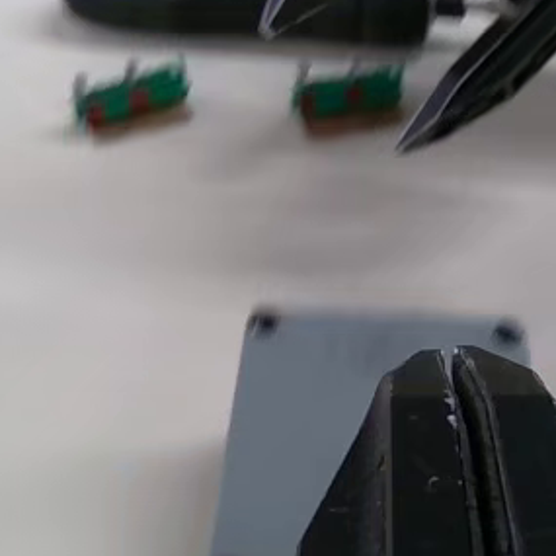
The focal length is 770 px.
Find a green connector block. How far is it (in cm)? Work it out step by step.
Location: (155, 90)
Edge pixels: (74, 107), (186, 80)
Apparent span = √((186 - 74)² + (107 - 80)²) = 115 px
Physical span ≈ 4.7 cm
Distance from the camera = focal length × physical span / apparent span = 770 × 4.7 / 115 = 31.5 cm
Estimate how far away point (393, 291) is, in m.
0.274
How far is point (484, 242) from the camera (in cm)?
28.8
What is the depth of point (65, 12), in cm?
37.6
